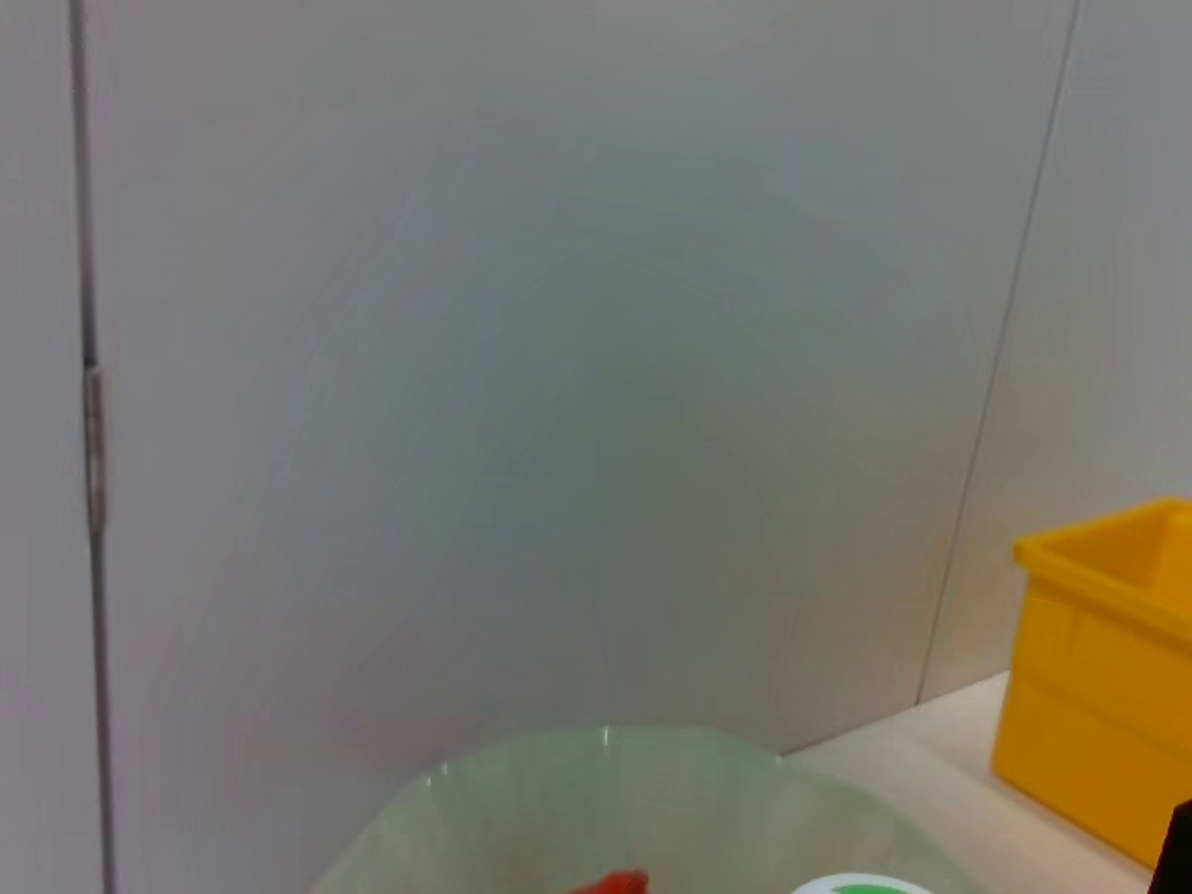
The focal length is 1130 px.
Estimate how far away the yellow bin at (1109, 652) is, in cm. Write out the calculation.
True span ≈ 13.9 cm
Edges: (1092, 520), (1092, 835)
Span in the image = 835 − 520 = 315 px
Depth = focal length × true span ÷ span in the image = 1130 × 13.9 ÷ 315 = 49.9 cm
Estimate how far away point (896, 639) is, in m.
0.557
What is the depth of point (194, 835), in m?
0.354
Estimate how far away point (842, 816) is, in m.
0.408
